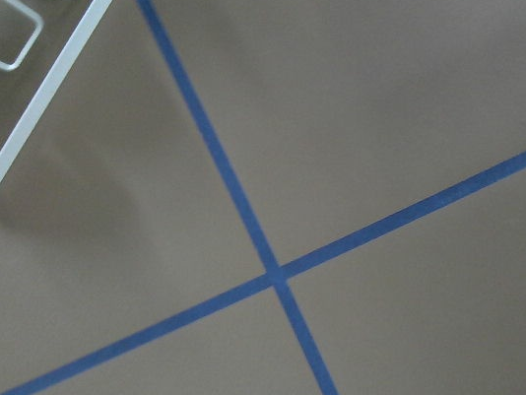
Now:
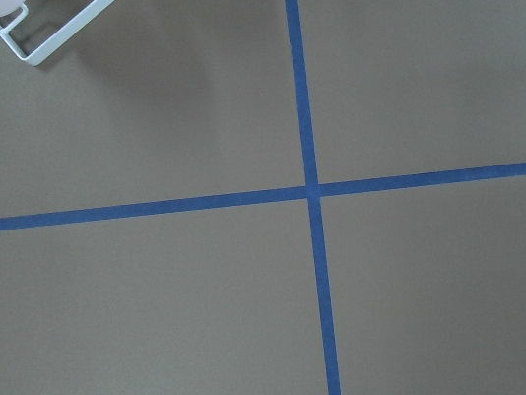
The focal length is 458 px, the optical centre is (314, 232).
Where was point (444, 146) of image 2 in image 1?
[403, 176]
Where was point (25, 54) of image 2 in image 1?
out of view
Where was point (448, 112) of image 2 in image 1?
[394, 139]
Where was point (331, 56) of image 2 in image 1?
[248, 127]
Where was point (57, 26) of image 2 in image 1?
out of view
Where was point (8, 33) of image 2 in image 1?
out of view
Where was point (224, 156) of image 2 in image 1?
[170, 271]
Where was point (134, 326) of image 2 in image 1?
out of view
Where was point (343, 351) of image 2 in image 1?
out of view
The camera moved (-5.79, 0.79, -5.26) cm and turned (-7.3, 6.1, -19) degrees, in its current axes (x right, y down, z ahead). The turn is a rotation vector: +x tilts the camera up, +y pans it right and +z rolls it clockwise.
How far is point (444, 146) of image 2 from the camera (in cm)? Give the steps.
Match in image 1: (403, 176)
Lens distortion: small
Corrected for the turn = (403, 176) rotated by (7.3, -6.1, 19) degrees = (378, 143)
Shift in x = 378 - 444 = -66 px
Pixels from centre = 378 - 314 = 64 px
Depth = (focal length * move right - pixels from centre * move ahead) / shift = (458 * (-5.79) - 64 * (-5.26)) / (-66) = (-2651.82 - (-336.64)) / (-66) = -2315.18 / (-66) = 35.1 cm
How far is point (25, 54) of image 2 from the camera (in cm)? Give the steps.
Match in image 1: out of view, so can't triangulate
Depth by eye ~ 34.7 cm
